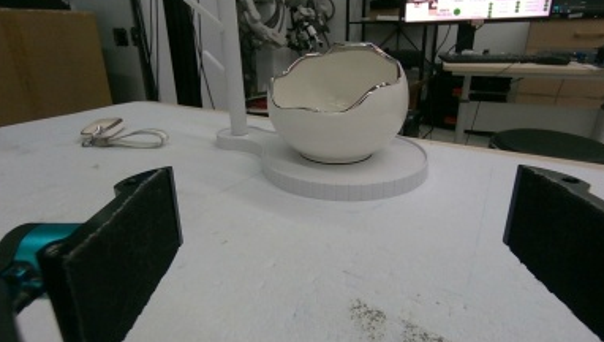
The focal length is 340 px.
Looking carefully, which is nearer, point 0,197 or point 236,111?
point 0,197

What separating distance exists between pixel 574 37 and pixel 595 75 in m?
1.053

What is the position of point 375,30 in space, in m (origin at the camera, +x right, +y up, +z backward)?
(0.658, 1.252, -3.041)

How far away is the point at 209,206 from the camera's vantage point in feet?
0.925

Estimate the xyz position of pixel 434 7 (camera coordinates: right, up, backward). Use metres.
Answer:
(0.587, 0.728, -1.503)

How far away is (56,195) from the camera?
1.007 ft

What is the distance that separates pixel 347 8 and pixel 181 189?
9.719ft

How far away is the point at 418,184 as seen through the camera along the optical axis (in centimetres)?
30.6

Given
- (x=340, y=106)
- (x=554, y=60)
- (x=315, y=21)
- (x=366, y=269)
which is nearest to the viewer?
(x=366, y=269)

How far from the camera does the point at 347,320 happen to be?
16.9 centimetres

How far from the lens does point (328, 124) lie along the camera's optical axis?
0.922 ft

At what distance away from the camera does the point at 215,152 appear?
402 mm

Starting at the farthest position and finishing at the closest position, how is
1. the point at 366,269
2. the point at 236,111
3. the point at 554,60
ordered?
the point at 554,60
the point at 236,111
the point at 366,269

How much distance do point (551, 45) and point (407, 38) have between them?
1244 mm

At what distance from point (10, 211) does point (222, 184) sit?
169 millimetres

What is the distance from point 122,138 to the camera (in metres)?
0.464

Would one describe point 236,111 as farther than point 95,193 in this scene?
Yes

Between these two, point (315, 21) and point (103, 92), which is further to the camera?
point (315, 21)

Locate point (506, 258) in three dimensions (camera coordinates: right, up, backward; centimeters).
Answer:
(12.6, -5.4, -21.0)

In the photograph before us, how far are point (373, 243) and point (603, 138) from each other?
1.774 meters

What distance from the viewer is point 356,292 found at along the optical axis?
187 mm

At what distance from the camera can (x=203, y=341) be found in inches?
6.30

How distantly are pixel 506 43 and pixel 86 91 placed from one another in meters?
2.822
